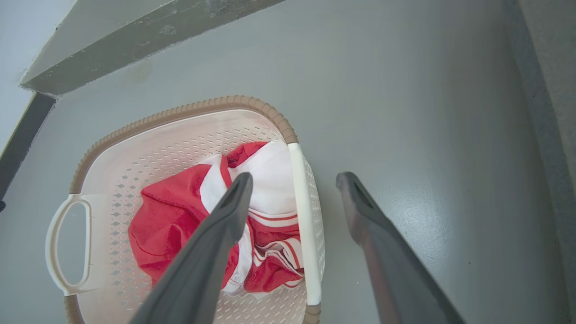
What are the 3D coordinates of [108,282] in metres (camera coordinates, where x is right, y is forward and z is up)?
(-0.223, 0.260, -0.152)

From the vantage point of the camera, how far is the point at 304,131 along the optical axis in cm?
31.9

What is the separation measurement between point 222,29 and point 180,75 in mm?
119

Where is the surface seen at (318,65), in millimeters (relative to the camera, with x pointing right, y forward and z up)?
(45, 331, 142)

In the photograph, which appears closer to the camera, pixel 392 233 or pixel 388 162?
pixel 392 233

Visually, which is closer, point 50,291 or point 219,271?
point 219,271

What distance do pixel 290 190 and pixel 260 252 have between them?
0.288 ft

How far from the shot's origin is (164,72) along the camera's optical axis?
44.1cm

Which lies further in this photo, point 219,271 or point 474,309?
point 474,309

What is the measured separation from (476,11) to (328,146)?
0.258 m

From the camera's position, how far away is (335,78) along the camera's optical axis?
319 mm

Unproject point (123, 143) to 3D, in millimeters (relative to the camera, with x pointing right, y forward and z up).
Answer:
(-183, 239, 18)

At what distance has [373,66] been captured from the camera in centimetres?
30.3

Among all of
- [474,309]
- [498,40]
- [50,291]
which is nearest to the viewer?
[474,309]

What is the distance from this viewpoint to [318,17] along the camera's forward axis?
0.347 m

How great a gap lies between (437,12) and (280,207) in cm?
33.1

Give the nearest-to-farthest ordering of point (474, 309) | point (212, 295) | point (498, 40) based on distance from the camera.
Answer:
point (212, 295) < point (474, 309) < point (498, 40)

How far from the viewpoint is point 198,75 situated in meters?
0.409

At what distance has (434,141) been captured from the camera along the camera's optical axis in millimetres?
261

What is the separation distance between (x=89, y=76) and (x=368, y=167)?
0.659 meters

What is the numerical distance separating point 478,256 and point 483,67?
0.221 meters

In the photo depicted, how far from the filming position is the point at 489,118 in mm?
246

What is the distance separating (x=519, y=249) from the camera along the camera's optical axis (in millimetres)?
214
